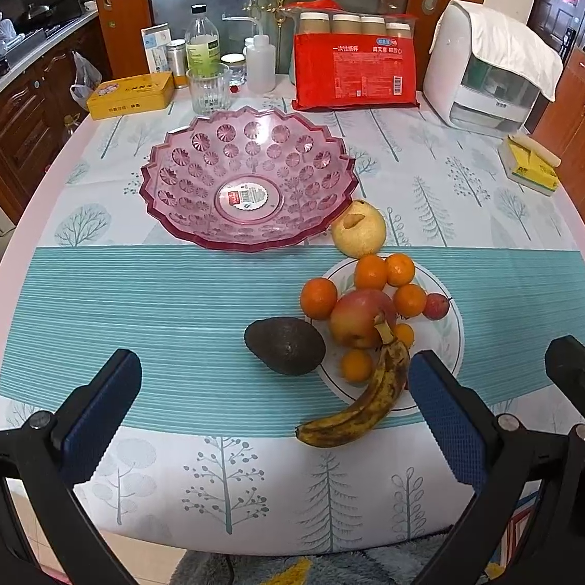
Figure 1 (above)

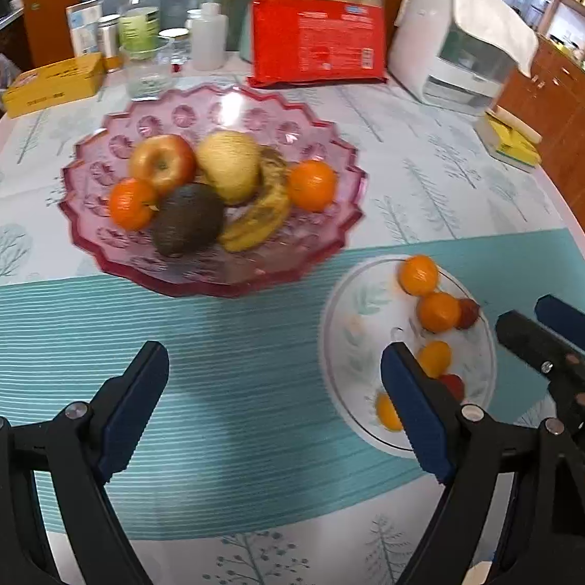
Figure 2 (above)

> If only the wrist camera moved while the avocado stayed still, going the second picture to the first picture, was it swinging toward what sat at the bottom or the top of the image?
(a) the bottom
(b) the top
(b) the top
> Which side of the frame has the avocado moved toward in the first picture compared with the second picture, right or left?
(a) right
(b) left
(a) right
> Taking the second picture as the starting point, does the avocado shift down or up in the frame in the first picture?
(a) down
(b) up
(a) down
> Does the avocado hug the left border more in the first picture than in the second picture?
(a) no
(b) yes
(a) no
